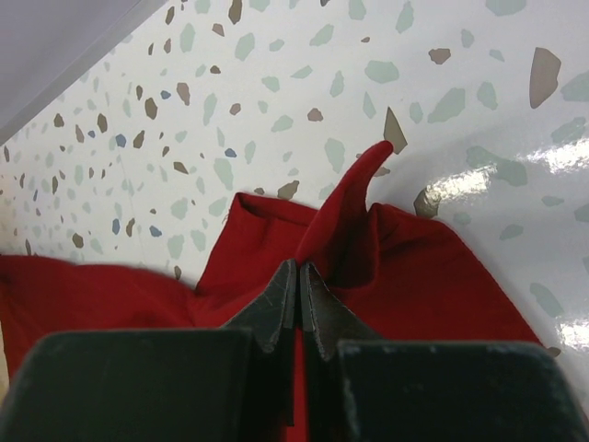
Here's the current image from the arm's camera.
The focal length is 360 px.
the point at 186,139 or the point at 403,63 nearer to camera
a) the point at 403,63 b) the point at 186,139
a) the point at 403,63

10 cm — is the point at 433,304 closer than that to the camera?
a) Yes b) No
b) No

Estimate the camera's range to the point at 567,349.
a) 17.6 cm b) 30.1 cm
a) 17.6 cm

